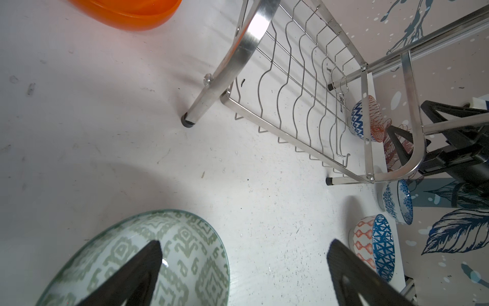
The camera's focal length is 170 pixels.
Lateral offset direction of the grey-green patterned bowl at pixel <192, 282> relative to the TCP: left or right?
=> Left, I think.
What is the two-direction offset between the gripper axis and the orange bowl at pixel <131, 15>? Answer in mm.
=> Move the gripper 87 mm left and 115 mm up.
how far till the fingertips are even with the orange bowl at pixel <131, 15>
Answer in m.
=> 0.106 m forward.
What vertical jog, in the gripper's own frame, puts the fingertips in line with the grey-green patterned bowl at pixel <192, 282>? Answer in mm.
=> You'd move 93 mm down.
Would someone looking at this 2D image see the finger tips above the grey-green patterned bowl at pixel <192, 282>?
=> Yes.
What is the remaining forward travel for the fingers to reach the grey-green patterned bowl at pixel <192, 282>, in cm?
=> Estimated 3.3 cm.
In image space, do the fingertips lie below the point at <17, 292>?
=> No.
